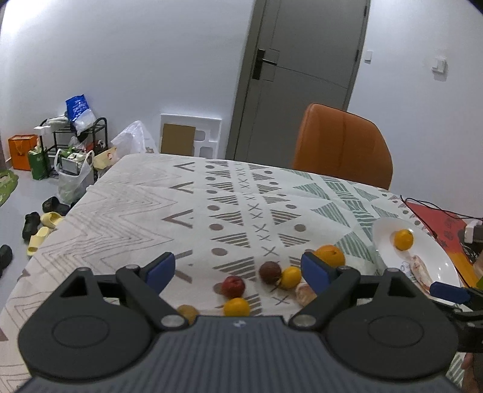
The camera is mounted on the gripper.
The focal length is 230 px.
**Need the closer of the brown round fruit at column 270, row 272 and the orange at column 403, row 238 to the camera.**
The brown round fruit.

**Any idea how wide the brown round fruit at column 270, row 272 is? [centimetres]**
About 2.5 centimetres.

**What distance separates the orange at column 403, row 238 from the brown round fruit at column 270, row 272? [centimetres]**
About 26.3 centimetres.

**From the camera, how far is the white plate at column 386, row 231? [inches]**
About 13.0 inches.

